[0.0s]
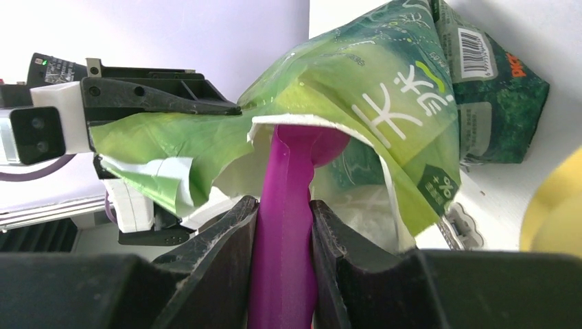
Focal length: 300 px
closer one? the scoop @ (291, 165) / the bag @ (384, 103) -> the scoop
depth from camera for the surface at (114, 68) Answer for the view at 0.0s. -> 10.2 inches
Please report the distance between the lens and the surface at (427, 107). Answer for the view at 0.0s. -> 6.1 inches
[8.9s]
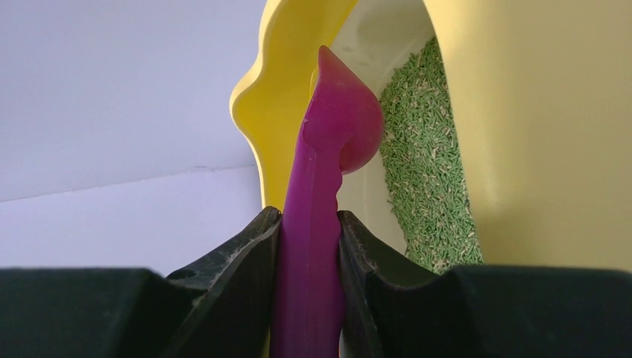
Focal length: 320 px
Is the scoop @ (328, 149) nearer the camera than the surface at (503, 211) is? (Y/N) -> N
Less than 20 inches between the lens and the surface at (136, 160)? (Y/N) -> N
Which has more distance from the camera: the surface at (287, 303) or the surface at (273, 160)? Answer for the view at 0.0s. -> the surface at (273, 160)
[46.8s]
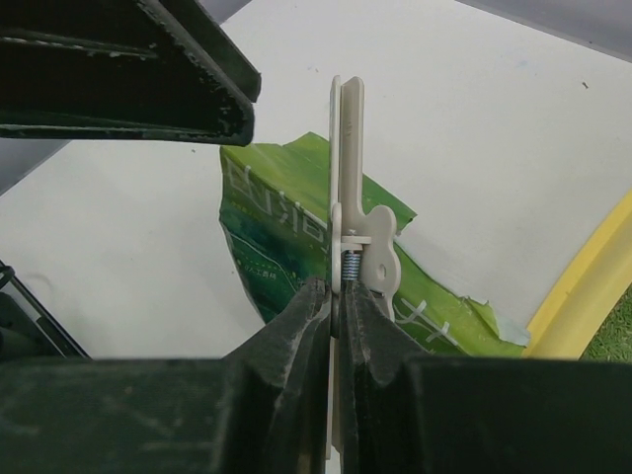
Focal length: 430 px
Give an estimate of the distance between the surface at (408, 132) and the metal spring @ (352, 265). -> 16.7 inches
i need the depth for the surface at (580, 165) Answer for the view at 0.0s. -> 3.8 inches
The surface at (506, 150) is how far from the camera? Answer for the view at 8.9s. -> 2.5 inches
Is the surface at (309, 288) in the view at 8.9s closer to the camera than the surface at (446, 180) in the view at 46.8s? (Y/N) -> Y
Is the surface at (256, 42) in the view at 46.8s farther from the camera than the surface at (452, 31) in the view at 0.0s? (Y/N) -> Y
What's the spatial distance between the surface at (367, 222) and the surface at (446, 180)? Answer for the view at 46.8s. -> 14.7 inches
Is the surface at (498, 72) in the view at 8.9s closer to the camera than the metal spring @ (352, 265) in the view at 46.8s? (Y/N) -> Y
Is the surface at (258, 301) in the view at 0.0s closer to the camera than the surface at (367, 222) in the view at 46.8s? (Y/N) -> Y
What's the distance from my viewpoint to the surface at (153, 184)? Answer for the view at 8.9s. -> 36.1 inches
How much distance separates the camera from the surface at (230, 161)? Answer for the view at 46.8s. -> 11.2 inches
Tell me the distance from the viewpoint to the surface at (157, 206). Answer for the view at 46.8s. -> 21.0 inches
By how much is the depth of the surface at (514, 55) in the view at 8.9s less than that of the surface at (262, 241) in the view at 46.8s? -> 10.3 inches
